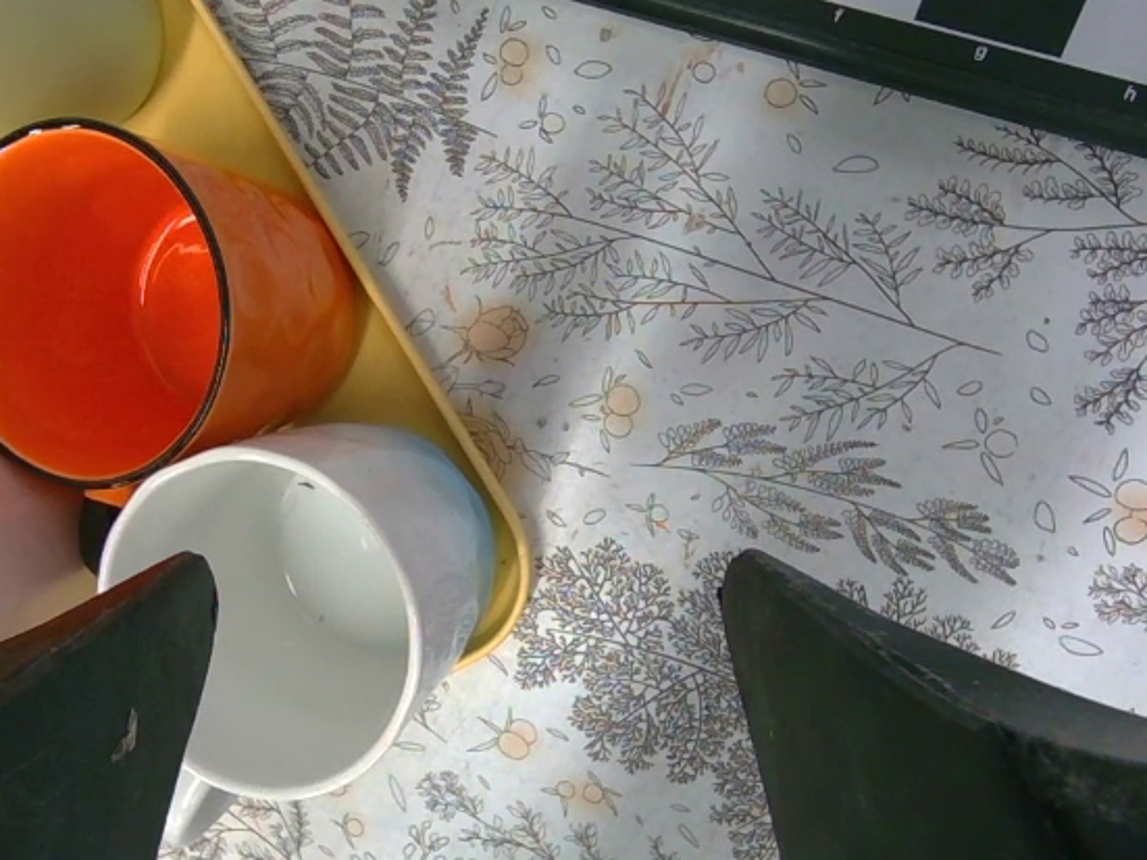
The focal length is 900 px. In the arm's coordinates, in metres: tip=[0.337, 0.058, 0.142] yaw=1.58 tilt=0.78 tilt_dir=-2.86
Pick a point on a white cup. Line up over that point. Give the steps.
White cup: at (363, 504)
Spot straight below the gripper: (587, 466)
Gap right in the image ≈ -0.038 m
Gap up in the image ≈ 0.002 m
Image right, in the arm's axes = (cos(yaw), sin(yaw)) = (cos(1.58), sin(1.58)) = (-0.009, 1.000)
Image up, in the arm's axes = (-sin(yaw), cos(yaw)) = (-1.000, -0.009)
Move = gap right × image right + gap up × image up = -0.038 × (-0.009, 1.000) + 0.002 × (-1.000, -0.009) = (-0.002, -0.038) m
Goal = tip + move = (0.337, 0.058) + (-0.002, -0.038) = (0.335, 0.020) m
Length of the move = √((-0.002)² + (-0.038)²) = 0.038 m
Already lined up (within 0.02 m)? 0.038 ≥ 0.02, so no
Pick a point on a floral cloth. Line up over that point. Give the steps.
Floral cloth: at (852, 327)
Spot straight below the gripper: (587, 466)
Gap right in the image ≈ 0.075 m
Gap up in the image ≈ 0.041 m
Image right, in the arm's axes = (cos(yaw), sin(yaw)) = (cos(1.58), sin(1.58)) = (-0.009, 1.000)
Image up, in the arm's axes = (-sin(yaw), cos(yaw)) = (-1.000, -0.009)
Move = gap right × image right + gap up × image up = 0.075 × (-0.009, 1.000) + 0.041 × (-1.000, -0.009) = (-0.042, 0.075) m
Goal = tip + move = (0.337, 0.058) + (-0.042, 0.075) = (0.295, 0.133) m
Length of the move = √((-0.042)² + 0.075²) = 0.086 m
Already lined up (within 0.02 m)? 0.086 ≥ 0.02, so no
